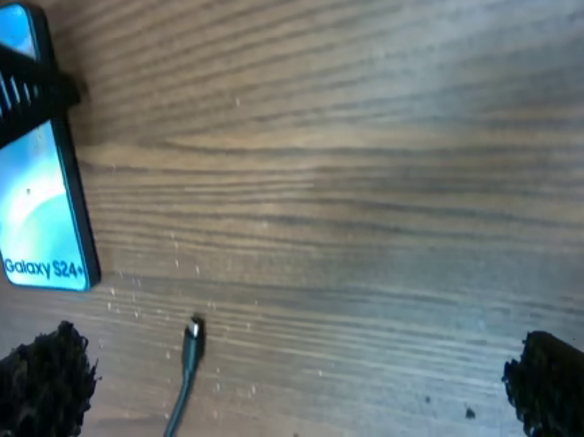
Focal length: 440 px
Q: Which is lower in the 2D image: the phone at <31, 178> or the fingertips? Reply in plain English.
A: In the 2D image, the fingertips appear lower than the phone at <31, 178>.
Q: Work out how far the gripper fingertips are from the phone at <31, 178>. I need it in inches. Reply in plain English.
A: The separation between the fingertips and the phone at <31, 178> measures 9 in.
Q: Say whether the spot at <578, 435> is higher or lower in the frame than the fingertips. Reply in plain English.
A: In the frame, the spot at <578, 435> appears lower than the fingertips.
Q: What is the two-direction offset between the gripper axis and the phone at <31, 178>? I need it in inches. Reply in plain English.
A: To center the phone at <31, 178> on the tool axis, the gripper moves 6 in left and 1 in down.
